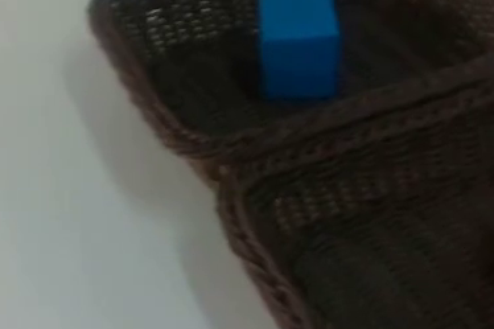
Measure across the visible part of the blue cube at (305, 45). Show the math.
True size ≈ 5.2 cm
Edge pixels: (260, 45), (340, 45)
Size in pixels = 340 - 260 = 80 px
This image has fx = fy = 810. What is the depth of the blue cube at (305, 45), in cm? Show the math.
Depth = focal length * true size / size in pixels = 810 * 5.2 / 80 = 52.6 cm
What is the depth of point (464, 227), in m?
0.49
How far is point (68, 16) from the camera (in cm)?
66.8
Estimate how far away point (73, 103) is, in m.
0.60
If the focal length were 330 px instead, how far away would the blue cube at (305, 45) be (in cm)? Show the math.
Depth = focal length * true size / size in pixels = 330 * 5.2 / 80 = 21.4 cm
